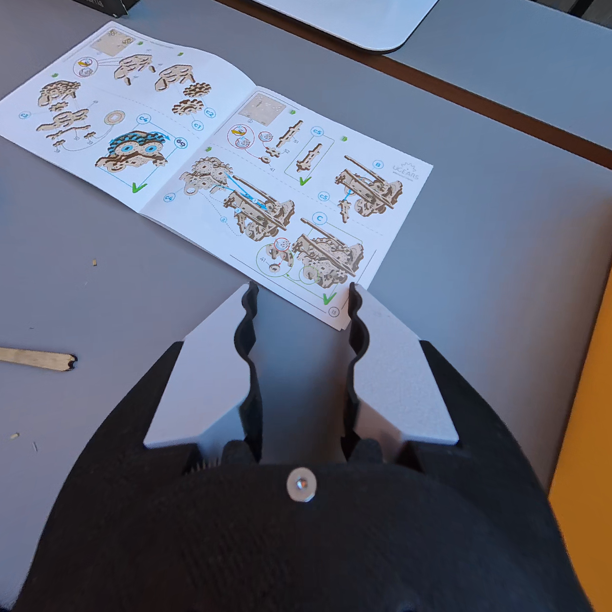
If you measured from the camera, would the point at (6, 252) or the point at (395, 420) be closer? Answer in a sentence.
The point at (395, 420) sits closer.
What is the distance between the camera and the point at (272, 499) in m? Tell me briefly.
Close to 0.048 m.
I need to know if the point at (360, 422) is closer than 0.04 m to the camera. (Y/N)
N
If you stretched a string from the point at (382, 436) straight to the point at (395, 420), how long would it be in m? Tell me briefly.
Best guess: 0.005 m.
For the point at (403, 216) and the point at (324, 492), which is farther from the camera? Answer in a sentence.
It's the point at (403, 216).
What's the distance between the point at (403, 216) and the point at (6, 252) in m? Tell me briefly.
Roughly 0.253 m in a straight line.
The point at (382, 436) — depth in m? Answer in a sentence.
I'd say 0.066 m.
